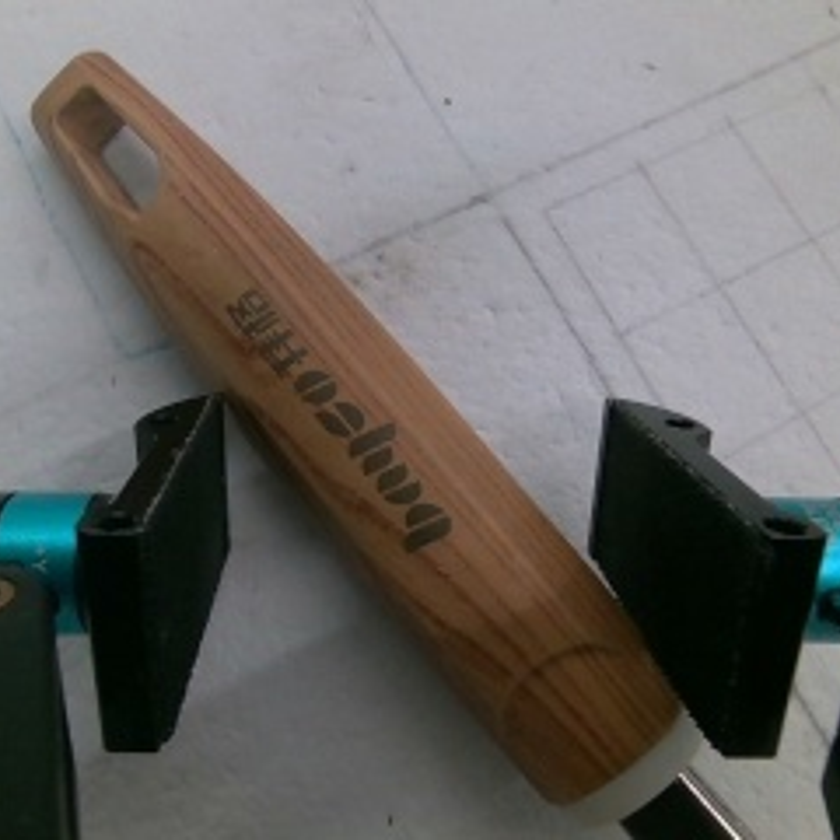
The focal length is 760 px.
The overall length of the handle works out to 11.9 cm.
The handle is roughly 2.0 cm across.
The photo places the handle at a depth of 8.9 cm.
